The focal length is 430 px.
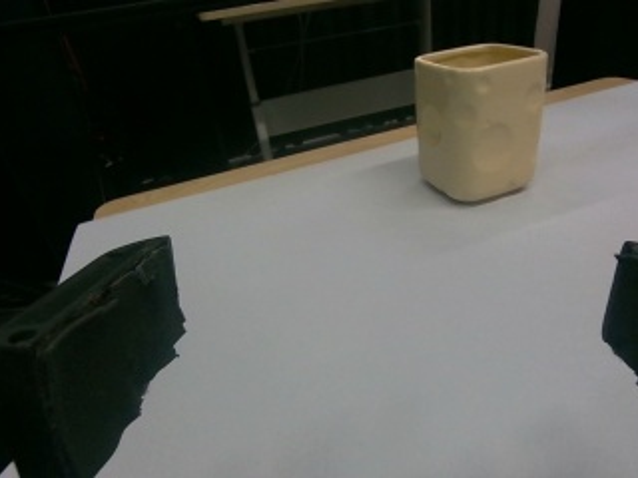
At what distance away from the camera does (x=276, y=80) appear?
1746 millimetres

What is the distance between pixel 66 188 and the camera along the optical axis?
1.350m

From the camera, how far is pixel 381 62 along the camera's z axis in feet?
6.037

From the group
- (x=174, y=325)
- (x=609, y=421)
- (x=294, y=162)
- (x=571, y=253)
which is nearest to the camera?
(x=174, y=325)

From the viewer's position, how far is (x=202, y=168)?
1.802m

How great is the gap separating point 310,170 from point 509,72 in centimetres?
23.1

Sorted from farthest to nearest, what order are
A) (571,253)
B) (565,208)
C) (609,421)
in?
(565,208) → (571,253) → (609,421)

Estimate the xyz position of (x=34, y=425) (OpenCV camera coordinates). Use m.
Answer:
(-0.037, 0.025, 0.060)

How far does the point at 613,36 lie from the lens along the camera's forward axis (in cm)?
116.1

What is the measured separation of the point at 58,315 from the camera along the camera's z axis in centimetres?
6.4

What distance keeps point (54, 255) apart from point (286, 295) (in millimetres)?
1380

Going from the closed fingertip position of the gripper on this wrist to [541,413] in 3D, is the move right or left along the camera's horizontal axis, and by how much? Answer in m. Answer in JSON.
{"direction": "right", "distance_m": 0.084}

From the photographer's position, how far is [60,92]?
4.117 feet

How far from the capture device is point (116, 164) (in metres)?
1.756

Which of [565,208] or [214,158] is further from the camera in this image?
[214,158]

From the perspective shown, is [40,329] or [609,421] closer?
[40,329]

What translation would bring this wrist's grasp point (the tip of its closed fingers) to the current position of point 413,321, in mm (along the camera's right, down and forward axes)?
(38, 41, 141)

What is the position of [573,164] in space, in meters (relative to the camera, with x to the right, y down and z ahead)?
(0.242, -0.071, 0.394)

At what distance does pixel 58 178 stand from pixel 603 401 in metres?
1.471

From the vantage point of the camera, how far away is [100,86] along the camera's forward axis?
1694 mm

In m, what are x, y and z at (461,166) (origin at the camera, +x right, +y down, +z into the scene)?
(0.114, -0.058, 0.338)

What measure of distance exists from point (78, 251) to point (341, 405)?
293 millimetres

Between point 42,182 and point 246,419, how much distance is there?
1357 millimetres

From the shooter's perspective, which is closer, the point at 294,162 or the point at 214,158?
the point at 294,162

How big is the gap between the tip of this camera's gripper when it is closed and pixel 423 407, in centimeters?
12.2

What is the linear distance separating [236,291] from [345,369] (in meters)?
0.109

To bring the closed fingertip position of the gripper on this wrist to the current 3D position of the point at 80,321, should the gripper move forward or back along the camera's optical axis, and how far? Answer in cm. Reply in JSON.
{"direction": "back", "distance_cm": 4.7}
